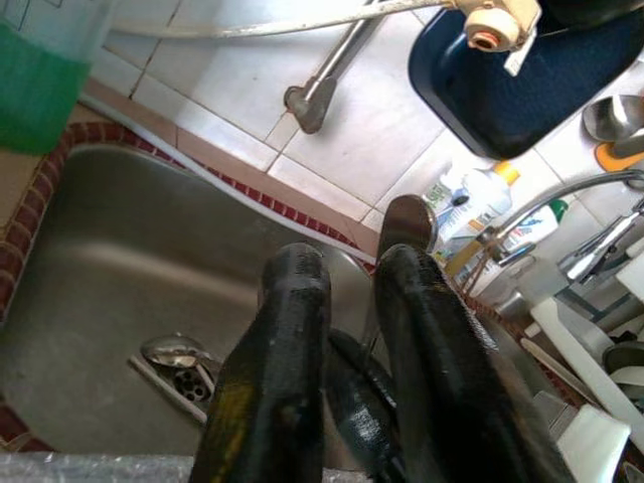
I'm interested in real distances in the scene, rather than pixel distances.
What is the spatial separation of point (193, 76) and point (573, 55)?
0.46 metres

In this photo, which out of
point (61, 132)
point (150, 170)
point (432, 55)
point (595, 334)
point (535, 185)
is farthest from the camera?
point (595, 334)

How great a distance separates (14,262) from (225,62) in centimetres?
31.4

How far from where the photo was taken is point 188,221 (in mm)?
474

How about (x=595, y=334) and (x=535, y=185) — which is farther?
(x=595, y=334)

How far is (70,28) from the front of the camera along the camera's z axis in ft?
0.79

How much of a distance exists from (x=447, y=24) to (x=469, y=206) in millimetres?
265

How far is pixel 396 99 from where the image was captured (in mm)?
544

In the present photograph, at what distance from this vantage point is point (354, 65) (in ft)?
1.63

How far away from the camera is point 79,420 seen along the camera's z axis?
1.108ft

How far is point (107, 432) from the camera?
1.142ft

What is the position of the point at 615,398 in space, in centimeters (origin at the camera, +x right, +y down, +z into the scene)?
(50.5, 27.1, 70.8)

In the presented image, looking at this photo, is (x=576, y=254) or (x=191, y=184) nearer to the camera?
(x=191, y=184)

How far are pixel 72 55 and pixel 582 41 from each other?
1.775ft

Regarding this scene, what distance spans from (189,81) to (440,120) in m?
0.34

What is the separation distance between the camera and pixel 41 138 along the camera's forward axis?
0.28 metres

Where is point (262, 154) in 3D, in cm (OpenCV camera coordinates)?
(-8.5, -11.9, 54.1)

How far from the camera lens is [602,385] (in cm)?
73.2

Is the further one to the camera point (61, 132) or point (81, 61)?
point (61, 132)

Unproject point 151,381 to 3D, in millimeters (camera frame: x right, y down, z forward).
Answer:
(-175, 138, 406)

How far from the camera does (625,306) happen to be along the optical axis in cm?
102.8

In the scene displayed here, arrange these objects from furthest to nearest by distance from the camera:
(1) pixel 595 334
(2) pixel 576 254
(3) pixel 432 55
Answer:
(1) pixel 595 334 > (2) pixel 576 254 > (3) pixel 432 55

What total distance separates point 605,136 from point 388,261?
2.276 ft
